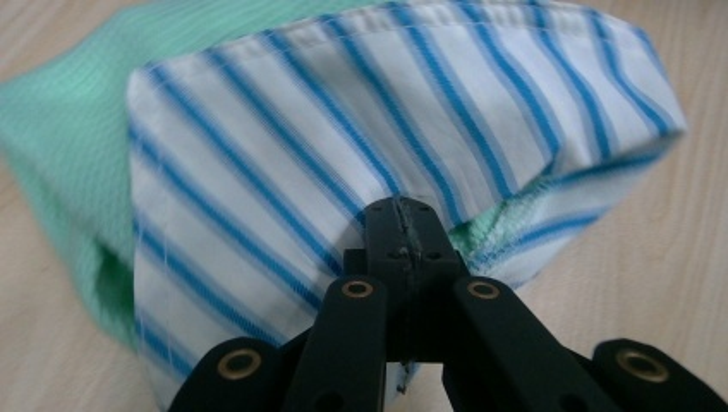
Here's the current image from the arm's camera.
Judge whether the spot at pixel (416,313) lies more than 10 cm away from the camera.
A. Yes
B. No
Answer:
B
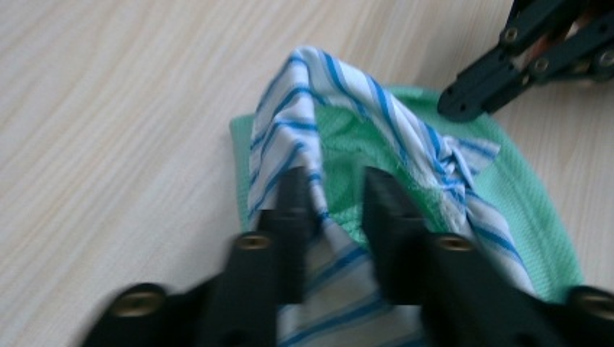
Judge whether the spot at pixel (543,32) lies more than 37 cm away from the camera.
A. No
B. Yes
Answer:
A
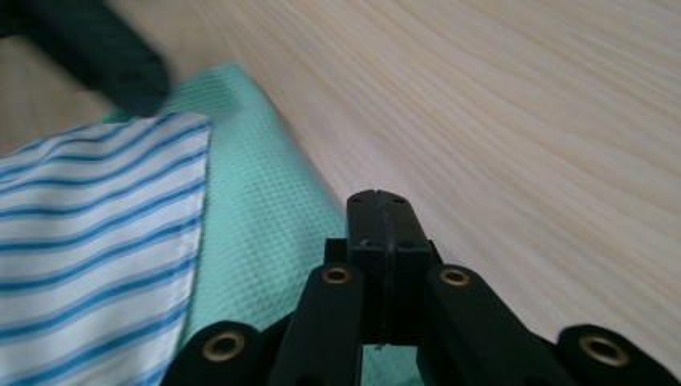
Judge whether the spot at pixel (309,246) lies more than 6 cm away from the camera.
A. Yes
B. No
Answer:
A
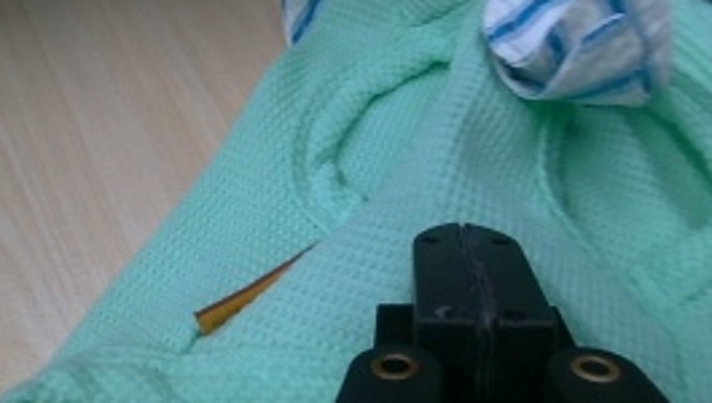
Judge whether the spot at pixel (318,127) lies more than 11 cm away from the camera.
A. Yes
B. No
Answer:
A
